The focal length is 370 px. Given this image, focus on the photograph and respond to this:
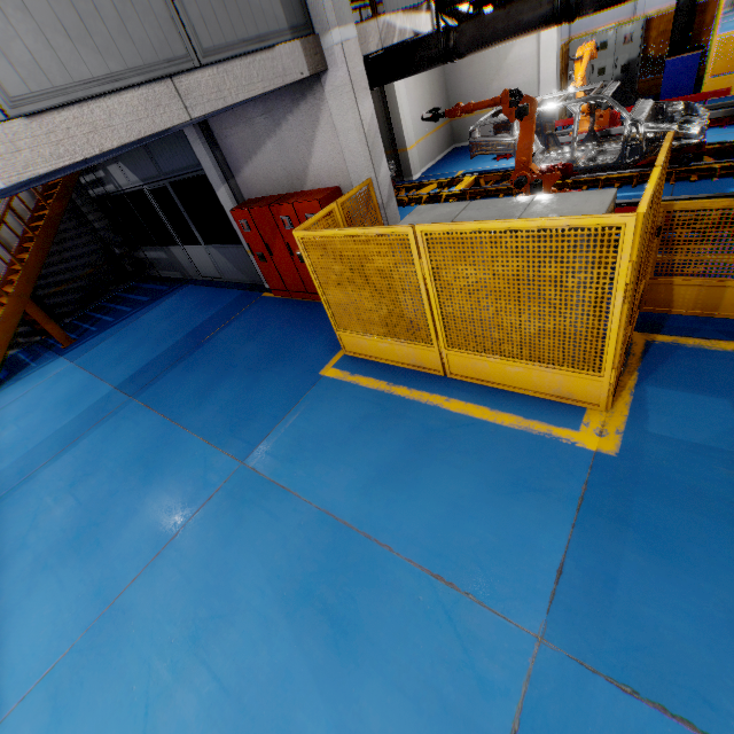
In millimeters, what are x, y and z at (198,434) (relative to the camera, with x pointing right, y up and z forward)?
(-2759, -1102, 6027)

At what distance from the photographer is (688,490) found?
10.9 feet

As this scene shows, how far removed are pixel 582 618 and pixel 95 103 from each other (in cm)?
613

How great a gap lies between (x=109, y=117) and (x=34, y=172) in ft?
2.88

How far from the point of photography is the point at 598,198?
3.29m

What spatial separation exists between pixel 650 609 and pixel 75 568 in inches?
246

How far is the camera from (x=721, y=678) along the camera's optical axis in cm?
244

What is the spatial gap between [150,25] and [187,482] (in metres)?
5.33

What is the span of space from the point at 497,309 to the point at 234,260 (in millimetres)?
8237

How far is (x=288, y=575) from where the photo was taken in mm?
3822

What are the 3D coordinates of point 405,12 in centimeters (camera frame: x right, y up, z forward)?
(67, 622, 643)

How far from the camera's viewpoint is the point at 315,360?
6625mm

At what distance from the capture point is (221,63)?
421 cm

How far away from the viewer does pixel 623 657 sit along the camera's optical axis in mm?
2646

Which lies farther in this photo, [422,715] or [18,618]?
[18,618]

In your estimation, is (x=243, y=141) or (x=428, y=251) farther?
(x=243, y=141)

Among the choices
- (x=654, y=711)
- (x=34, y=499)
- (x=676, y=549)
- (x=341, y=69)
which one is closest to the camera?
(x=654, y=711)

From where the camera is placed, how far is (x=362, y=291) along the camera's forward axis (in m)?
5.40

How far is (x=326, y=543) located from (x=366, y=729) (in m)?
1.53

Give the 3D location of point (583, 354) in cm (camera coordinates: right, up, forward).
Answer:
(235, 13, 399)

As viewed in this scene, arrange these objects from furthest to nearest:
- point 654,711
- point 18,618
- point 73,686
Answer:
point 18,618
point 73,686
point 654,711

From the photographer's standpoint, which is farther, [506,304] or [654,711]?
[506,304]

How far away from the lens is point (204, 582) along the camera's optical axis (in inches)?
159
